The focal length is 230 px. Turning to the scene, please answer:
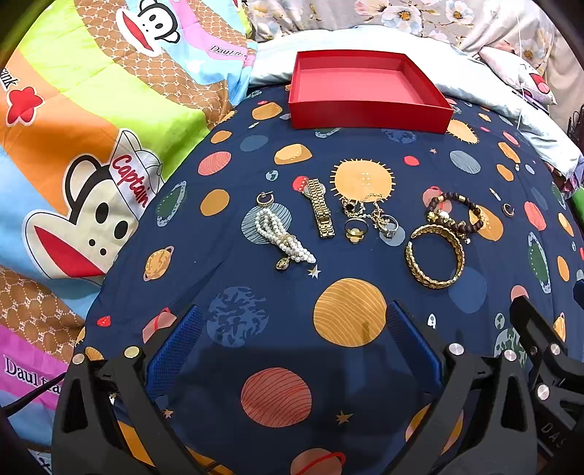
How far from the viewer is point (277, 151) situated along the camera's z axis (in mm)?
269

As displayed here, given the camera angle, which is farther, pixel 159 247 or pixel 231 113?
pixel 231 113

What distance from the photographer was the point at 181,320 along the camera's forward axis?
3.54 inches

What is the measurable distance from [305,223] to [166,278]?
143 mm

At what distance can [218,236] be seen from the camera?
208mm

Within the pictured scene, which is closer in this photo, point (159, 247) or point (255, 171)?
point (159, 247)

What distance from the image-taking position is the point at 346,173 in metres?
0.229

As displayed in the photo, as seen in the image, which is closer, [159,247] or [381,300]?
[381,300]

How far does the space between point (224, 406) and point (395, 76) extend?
0.580 metres

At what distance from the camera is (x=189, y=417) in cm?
11.5

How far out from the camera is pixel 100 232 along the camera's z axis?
20.6 cm

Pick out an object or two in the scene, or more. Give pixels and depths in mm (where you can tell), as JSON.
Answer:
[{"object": "red tray", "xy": [365, 117], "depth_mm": 263}, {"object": "pearl bracelet", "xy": [281, 238]}]

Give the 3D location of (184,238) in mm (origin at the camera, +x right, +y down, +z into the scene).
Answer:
(-110, 1, 213)

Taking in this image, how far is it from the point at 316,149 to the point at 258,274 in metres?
0.170

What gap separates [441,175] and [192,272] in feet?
0.940

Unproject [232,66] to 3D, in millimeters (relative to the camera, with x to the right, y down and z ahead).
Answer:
(-141, -406, 408)

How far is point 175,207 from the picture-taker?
243 mm

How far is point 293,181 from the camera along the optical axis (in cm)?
23.5
